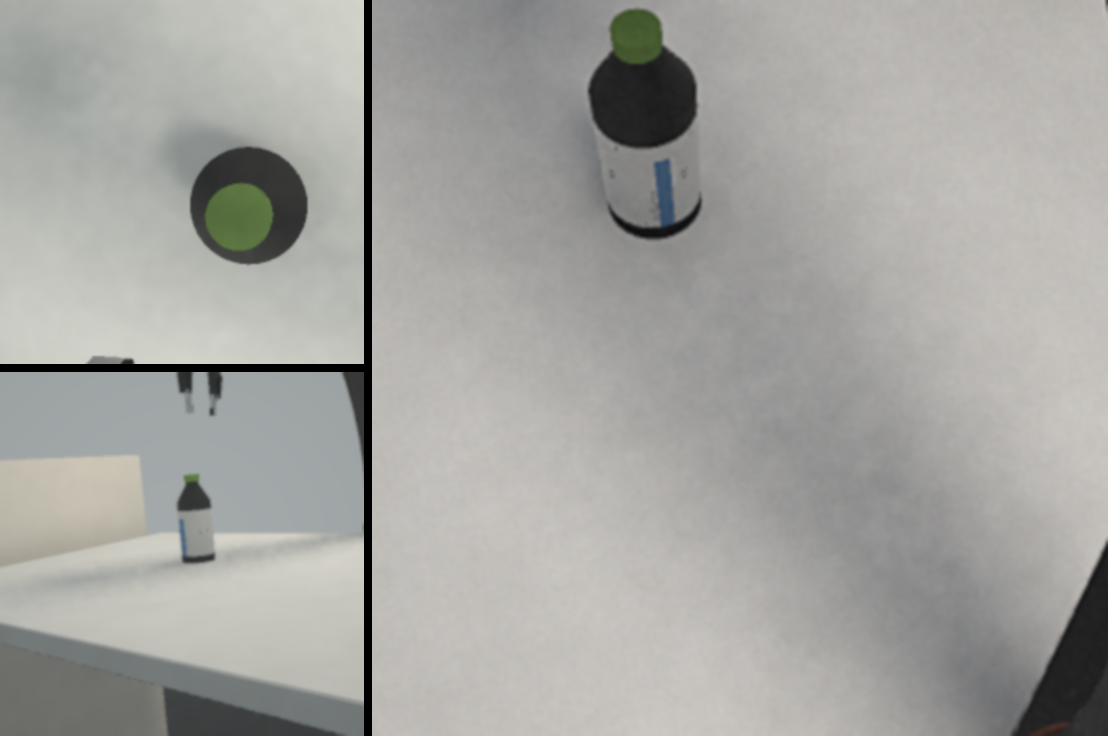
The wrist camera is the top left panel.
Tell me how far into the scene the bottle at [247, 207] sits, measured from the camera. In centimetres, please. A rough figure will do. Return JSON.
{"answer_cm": 20}
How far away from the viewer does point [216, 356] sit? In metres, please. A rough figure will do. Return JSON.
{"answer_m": 0.38}
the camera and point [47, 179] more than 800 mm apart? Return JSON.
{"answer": false}
